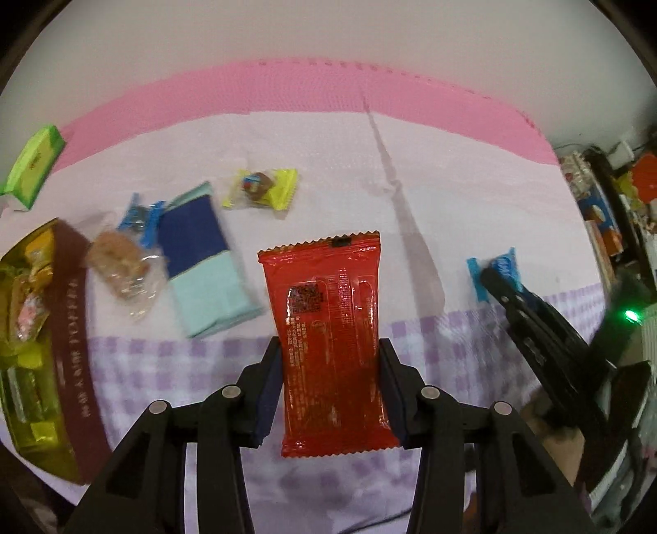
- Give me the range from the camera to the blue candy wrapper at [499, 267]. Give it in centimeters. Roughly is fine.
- 22 cm
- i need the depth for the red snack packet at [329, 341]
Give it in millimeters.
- 104 mm
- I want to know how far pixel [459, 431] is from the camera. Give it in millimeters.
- 55 mm
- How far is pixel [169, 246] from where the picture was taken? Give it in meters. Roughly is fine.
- 0.19 m
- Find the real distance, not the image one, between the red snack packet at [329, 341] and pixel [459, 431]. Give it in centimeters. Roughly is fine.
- 6 cm
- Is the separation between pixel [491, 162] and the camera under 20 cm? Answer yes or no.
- no
